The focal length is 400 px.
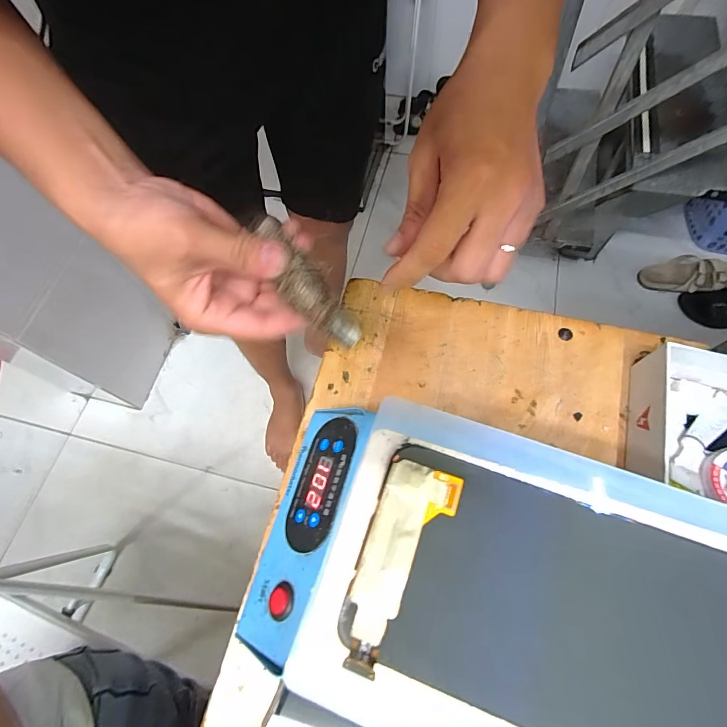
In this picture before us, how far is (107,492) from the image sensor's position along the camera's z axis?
3.149ft

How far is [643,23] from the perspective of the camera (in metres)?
0.568

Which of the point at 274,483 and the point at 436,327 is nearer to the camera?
the point at 436,327

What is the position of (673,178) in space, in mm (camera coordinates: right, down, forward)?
(613, -366, 793)

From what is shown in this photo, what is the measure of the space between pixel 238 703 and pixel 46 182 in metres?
0.336

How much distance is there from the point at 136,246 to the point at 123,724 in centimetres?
42.3

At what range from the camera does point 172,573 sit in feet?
2.862

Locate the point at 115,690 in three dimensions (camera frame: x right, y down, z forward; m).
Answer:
(-0.236, 0.310, 0.381)

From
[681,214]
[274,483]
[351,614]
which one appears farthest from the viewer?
[681,214]

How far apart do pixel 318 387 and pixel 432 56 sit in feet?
4.669

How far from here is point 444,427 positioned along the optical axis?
0.164 m

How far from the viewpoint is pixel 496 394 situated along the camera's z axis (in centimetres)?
30.9

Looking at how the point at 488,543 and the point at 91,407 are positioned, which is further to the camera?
the point at 91,407

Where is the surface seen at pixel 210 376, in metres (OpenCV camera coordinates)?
(-0.410, 0.034, 1.075)

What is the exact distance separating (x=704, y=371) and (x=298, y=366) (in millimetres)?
947

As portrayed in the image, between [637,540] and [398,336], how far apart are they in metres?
0.218

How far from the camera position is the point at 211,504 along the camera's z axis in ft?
3.106

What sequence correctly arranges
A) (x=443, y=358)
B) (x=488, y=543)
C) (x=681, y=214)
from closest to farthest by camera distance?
(x=488, y=543), (x=443, y=358), (x=681, y=214)

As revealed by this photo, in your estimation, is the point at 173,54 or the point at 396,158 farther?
the point at 396,158

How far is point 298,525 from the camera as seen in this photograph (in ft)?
0.730

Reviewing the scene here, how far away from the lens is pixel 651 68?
88.1cm

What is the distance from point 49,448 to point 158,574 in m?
0.440

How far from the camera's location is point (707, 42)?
841 millimetres
